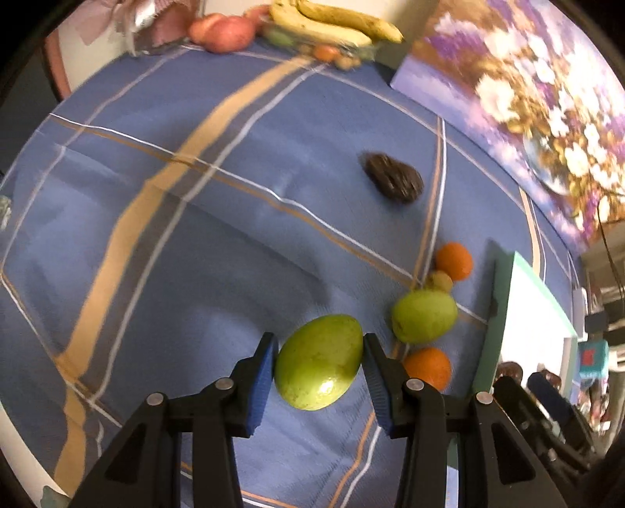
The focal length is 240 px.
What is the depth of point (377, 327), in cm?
16.7
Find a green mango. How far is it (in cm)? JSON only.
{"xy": [318, 361], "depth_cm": 9.4}
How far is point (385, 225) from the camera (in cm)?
19.1
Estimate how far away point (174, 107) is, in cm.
17.6
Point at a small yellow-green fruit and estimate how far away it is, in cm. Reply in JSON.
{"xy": [439, 281], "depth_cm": 16.8}
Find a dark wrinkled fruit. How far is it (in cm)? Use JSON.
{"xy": [395, 178], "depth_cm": 18.3}
